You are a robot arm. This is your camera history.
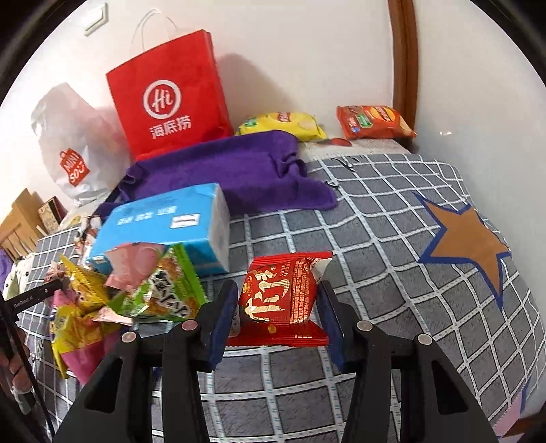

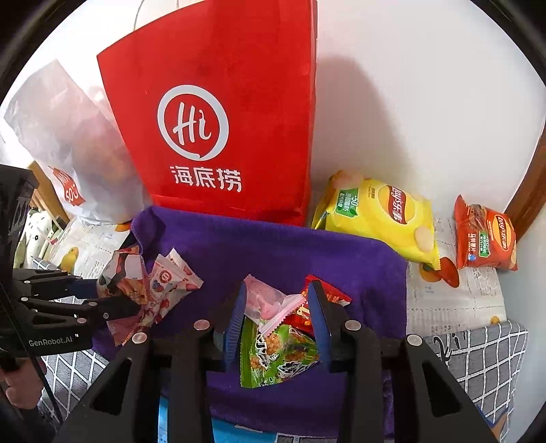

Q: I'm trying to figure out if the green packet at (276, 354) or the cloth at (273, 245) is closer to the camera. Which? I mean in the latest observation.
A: The green packet.
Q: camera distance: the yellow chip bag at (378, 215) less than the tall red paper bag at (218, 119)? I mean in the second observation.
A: Nope.
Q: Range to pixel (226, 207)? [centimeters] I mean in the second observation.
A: 24.5 cm.
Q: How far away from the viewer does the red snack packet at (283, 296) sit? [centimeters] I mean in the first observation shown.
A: 9.9 cm.
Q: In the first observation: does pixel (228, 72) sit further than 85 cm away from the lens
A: Nope.
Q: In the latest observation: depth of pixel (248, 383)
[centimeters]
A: 14.7 cm.
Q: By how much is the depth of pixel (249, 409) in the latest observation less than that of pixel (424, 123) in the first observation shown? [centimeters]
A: 26.3 cm.
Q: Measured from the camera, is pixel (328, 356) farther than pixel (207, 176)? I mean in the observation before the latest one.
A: Nope.
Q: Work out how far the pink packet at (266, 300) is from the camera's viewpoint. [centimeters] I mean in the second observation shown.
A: 18.3 cm.
